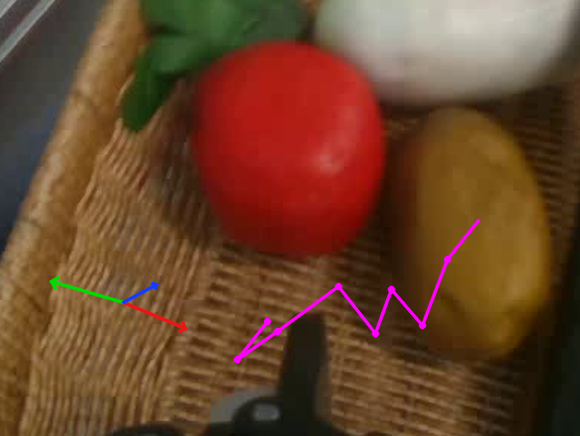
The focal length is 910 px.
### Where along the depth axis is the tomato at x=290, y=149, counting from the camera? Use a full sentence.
The tomato at x=290, y=149 has a depth from the camera of 29.9cm.

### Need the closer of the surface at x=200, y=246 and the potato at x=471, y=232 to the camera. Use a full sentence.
Depth-wise, of the surface at x=200, y=246 and the potato at x=471, y=232, the nearer is the potato at x=471, y=232.

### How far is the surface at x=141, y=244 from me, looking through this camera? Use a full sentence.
The distance from the camera to the surface at x=141, y=244 is 34.6cm.

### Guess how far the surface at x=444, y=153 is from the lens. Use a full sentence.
In camera coordinates, the surface at x=444, y=153 has a depth of 30.8cm.

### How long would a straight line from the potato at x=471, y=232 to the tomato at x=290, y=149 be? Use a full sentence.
distance from the potato at x=471, y=232 to the tomato at x=290, y=149 is roughly 6.5cm

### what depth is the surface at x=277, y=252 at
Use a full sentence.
Looking through the camera, the surface at x=277, y=252 is about 32.8cm away.

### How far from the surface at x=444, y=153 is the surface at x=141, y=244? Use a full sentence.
Measured in 3D, the distance from the surface at x=141, y=244 to the surface at x=444, y=153 is 11.8cm.

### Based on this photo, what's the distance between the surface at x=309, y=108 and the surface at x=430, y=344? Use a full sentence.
Taking depth into account, the surface at x=309, y=108 and the surface at x=430, y=344 are 9.2cm apart.

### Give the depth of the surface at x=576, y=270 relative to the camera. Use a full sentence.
The z-distance from the camera to the surface at x=576, y=270 is 30.5cm.

